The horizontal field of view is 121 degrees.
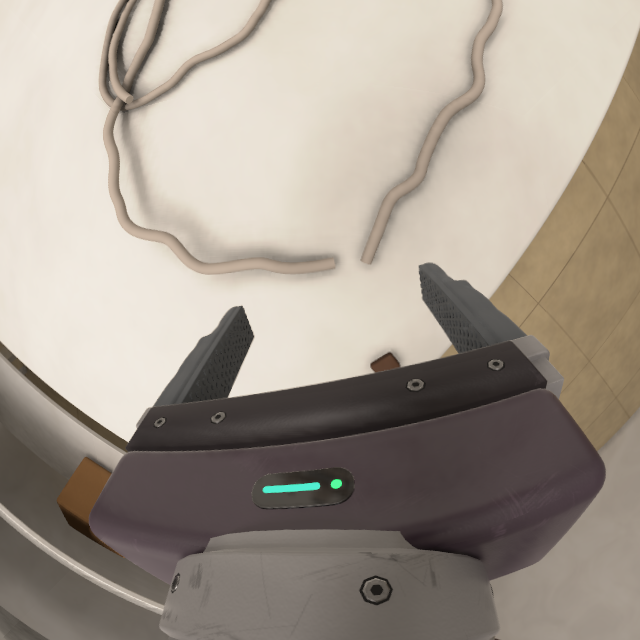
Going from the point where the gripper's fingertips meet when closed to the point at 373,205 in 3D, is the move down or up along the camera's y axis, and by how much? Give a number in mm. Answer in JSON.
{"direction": "up", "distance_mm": 99}

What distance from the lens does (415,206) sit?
0.271m

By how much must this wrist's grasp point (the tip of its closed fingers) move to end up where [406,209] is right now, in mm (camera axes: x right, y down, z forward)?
(77, -97, 88)

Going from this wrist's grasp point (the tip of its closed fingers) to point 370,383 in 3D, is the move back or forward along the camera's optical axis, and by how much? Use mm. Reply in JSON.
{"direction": "back", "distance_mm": 113}

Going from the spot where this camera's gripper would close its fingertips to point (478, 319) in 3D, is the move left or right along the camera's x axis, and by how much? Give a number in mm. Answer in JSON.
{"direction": "right", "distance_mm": 51}

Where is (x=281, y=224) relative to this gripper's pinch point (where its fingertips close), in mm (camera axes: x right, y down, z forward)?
(-46, -84, 103)

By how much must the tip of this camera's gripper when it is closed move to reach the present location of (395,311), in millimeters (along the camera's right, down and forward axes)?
(75, 2, 137)

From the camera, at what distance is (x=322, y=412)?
6.7cm

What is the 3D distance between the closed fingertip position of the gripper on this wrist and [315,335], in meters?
0.160

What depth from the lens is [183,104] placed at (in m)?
0.233

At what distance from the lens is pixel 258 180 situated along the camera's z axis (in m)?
0.269

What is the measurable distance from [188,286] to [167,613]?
13.18 inches

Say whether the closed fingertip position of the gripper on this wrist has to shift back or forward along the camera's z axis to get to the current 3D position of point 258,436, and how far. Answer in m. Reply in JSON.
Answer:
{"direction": "back", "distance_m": 0.121}

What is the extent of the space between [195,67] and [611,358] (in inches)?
80.79

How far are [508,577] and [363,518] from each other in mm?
2996

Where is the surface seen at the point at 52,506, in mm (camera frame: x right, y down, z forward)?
(-1802, 1256, 1182)

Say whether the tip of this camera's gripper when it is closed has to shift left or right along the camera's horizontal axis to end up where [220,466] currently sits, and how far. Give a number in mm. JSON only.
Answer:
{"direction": "left", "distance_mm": 29}

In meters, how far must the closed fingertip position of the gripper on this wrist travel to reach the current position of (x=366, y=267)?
0.131

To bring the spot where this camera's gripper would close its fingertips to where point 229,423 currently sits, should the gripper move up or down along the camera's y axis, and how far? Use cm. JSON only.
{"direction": "down", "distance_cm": 3.7}

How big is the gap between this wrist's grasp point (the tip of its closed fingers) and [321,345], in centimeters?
16.7
